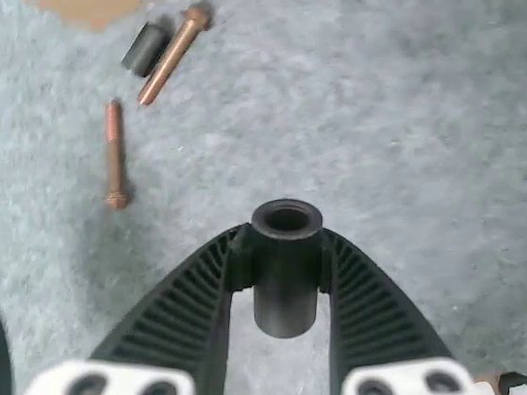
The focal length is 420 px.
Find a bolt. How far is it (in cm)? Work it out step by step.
Location: (195, 18)
Edges: (148, 105), (200, 9)
Size in pixels = √((200 − 148)² + (105 − 9)²) = 109 px
Physical size ≈ 7.5 cm
Distance = focal length × physical size / size in pixels = 420 × 7.5 / 109 = 28.9 cm
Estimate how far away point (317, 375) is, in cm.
27.9
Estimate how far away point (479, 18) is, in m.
0.247
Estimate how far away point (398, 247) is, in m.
0.264
